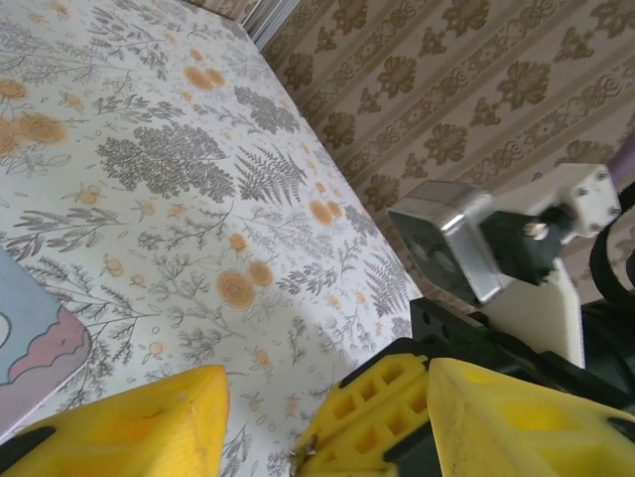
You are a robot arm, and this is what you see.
* **nearer the camera, pixel (107, 103) or pixel (77, 200):** pixel (77, 200)
* **pixel (560, 226) depth:** 0.121 m
* **direct distance pixel (317, 271)–pixel (260, 361):** 0.154 m
* **depth diff pixel (317, 271) - pixel (260, 361):** 0.130 m
* **farthest of pixel (212, 17) and pixel (215, 306):** pixel (212, 17)
* **line length pixel (107, 103) to pixel (77, 200):** 0.125 m
